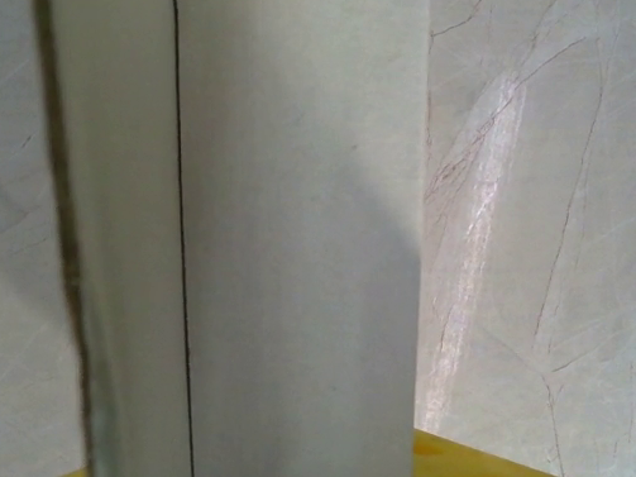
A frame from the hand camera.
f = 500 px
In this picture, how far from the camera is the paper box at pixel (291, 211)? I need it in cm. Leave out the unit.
6.0
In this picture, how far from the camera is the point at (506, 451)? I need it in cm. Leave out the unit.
20.5
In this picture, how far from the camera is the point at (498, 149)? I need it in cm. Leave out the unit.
19.1
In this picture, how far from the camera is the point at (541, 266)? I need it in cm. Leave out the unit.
19.8
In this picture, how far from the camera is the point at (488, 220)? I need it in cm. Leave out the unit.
19.4
